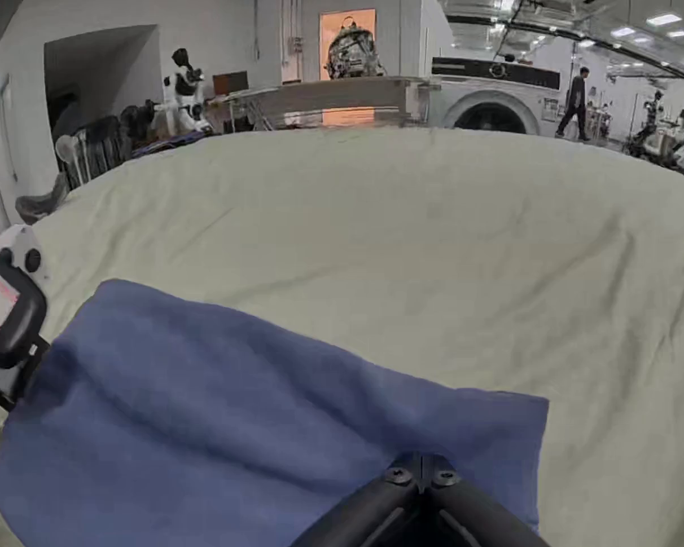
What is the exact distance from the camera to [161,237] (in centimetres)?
34.4

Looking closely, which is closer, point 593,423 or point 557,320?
point 593,423

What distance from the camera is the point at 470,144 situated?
1.924 feet

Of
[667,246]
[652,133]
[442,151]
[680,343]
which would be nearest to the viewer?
[680,343]

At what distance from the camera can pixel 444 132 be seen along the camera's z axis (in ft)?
2.47

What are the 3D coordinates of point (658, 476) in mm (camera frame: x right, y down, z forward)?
(138, 90, 72)

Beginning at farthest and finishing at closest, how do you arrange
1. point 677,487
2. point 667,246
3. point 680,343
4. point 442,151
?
point 442,151
point 667,246
point 680,343
point 677,487

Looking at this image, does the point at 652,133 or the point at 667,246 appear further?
the point at 652,133

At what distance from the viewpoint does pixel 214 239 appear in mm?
315

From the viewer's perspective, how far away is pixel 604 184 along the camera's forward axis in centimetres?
37.5

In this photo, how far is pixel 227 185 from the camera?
1.525ft

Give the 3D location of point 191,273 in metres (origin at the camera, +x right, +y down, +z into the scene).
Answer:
(-0.134, -0.003, 0.270)

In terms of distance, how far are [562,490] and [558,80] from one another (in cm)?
157.1

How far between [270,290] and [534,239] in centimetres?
22.4

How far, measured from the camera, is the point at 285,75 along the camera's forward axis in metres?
5.47

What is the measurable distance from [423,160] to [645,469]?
1.571 feet

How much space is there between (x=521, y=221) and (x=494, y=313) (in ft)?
0.49

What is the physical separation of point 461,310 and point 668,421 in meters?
0.14

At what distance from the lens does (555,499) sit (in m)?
0.09

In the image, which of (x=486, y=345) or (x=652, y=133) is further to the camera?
(x=652, y=133)

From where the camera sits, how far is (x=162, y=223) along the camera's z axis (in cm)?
38.1

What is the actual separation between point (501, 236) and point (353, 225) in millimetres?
134

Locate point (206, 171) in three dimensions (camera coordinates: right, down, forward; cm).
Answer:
(-26.0, -19.2, 56.6)
